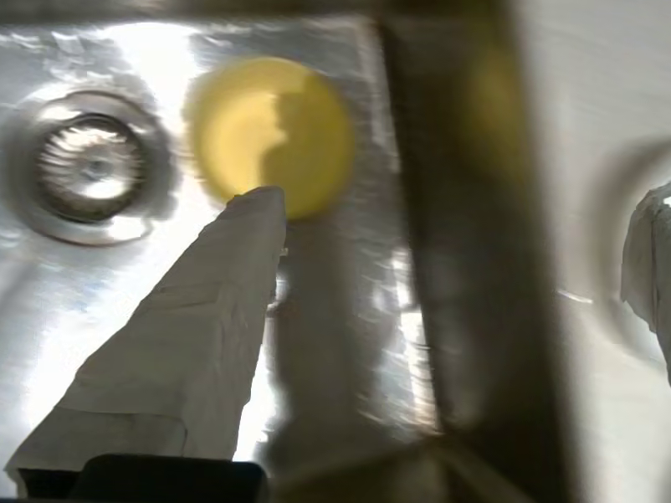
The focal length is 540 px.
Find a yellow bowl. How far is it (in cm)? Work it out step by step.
Position in the image: (266, 130)
Edge pixels: (187, 112), (354, 156)
Size in the image = sqrt((354 - 187)^2 + (156 - 112)^2) = 173 px
Physical size ≈ 13.9 cm
Depth = focal length * physical size / size in the image = 540 * 13.9 / 173 = 43.4 cm
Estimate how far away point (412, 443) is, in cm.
45.7
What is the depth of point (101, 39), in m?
0.420
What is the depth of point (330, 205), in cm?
46.5
